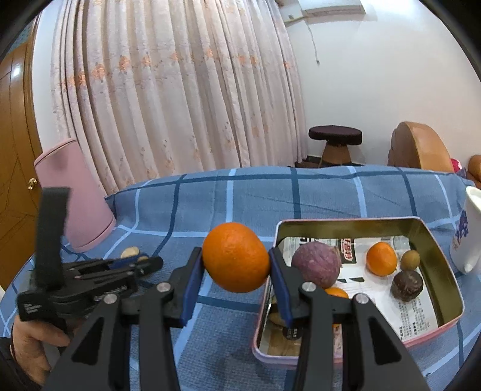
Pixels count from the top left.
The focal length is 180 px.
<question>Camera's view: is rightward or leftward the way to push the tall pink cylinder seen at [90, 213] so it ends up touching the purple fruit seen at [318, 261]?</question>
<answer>rightward</answer>
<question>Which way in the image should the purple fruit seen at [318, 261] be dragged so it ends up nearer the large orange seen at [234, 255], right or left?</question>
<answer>left</answer>
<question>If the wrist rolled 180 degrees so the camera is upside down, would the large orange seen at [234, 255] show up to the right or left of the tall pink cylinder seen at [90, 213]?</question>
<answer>left</answer>
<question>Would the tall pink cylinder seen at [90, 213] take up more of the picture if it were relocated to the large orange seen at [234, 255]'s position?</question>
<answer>yes</answer>
